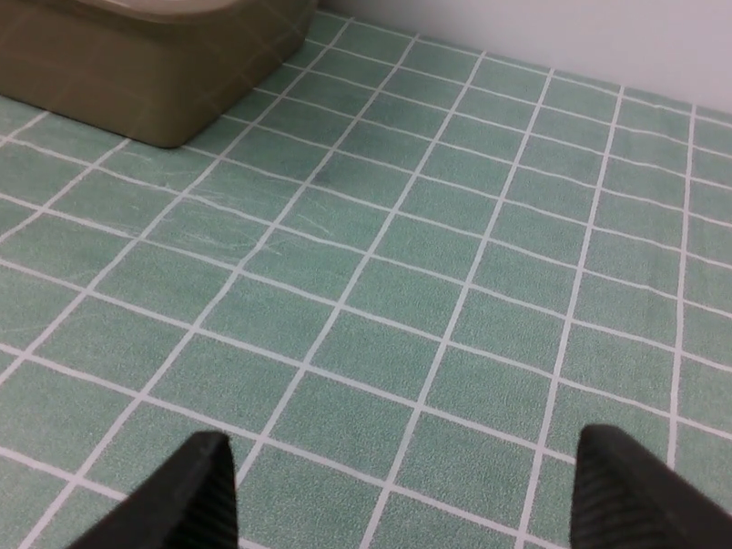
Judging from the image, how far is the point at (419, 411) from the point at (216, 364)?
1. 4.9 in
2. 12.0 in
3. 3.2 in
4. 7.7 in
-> 3. 3.2 in
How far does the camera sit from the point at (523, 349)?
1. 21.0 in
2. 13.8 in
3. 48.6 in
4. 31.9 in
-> 2. 13.8 in
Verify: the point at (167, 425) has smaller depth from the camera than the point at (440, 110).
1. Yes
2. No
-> 1. Yes
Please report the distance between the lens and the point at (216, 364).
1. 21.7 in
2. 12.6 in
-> 2. 12.6 in
